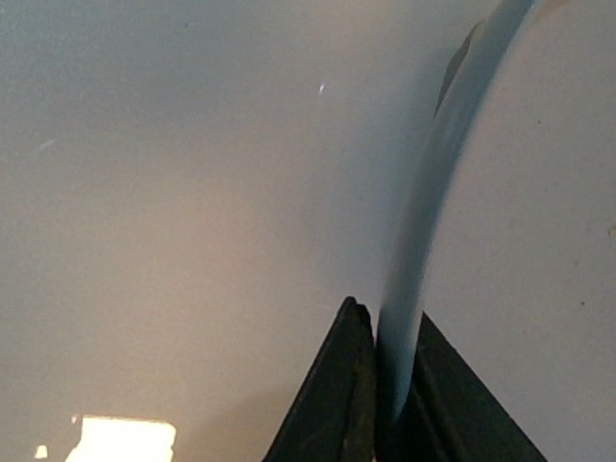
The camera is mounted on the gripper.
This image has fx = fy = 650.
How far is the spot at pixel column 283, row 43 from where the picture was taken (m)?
It's about 0.401m away.

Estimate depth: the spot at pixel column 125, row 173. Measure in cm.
35.4cm.

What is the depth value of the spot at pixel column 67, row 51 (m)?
Roughly 0.339m from the viewpoint.

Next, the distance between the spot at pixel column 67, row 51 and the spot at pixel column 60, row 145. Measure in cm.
roughly 5.1cm

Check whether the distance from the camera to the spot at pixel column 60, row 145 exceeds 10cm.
Yes.

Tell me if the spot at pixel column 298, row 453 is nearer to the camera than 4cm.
No.

